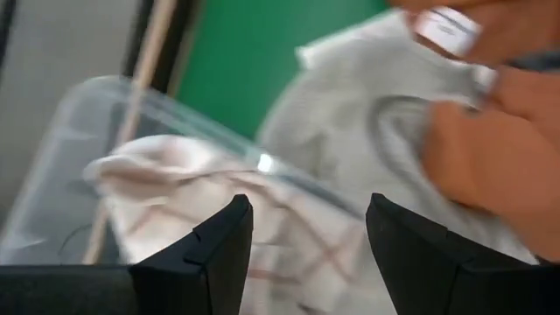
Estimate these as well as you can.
[request] Would it be wrong to say the gripper is to the right of the white tag @ (444, 25) in the wrist camera image?
Options: no | yes
[reply] yes
[request] Looking through the wrist camera, on which side of the gripper would you find the white tag @ (444, 25): left or right?
Options: left | right
[reply] right
